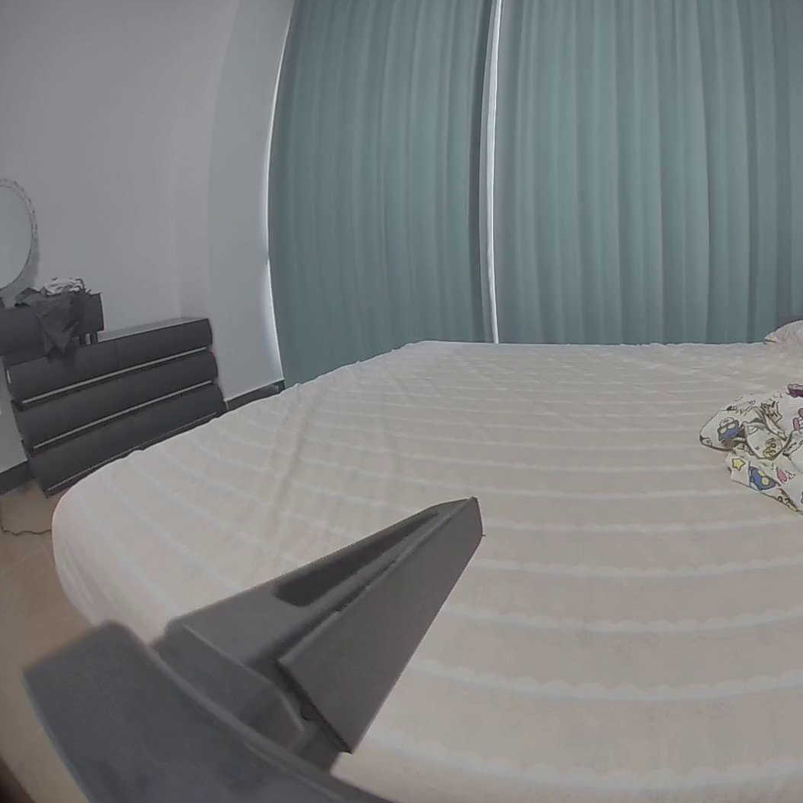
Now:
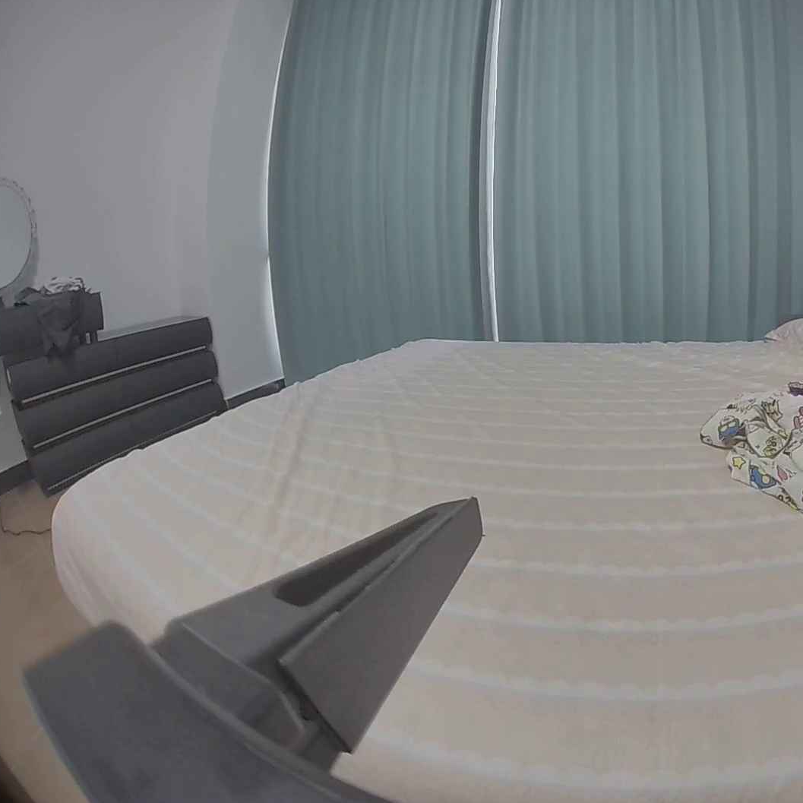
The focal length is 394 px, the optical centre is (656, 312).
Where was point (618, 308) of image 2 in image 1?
[618, 309]
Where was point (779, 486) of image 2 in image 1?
[778, 488]
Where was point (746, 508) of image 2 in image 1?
[746, 509]
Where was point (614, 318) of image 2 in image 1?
[615, 320]
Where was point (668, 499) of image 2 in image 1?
[668, 500]
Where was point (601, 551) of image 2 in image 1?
[601, 552]
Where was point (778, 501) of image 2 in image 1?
[777, 503]
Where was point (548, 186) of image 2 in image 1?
[548, 188]
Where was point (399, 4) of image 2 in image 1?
[399, 7]
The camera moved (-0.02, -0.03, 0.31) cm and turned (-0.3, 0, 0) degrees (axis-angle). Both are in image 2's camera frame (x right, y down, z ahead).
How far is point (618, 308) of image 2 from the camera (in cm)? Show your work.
Match in image 1: (618, 309)
Lens distortion: small
With the camera's turn undone = (618, 309) rotated by (0.3, 0, 0) degrees = (618, 307)
Shift in y = 307 − 308 = -1 px, too small to triangulate
Depth ≈ 190.6 cm
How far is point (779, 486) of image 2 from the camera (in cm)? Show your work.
Match in image 1: (778, 488)
Lens distortion: too large to triangulate
Depth ≈ 52.8 cm
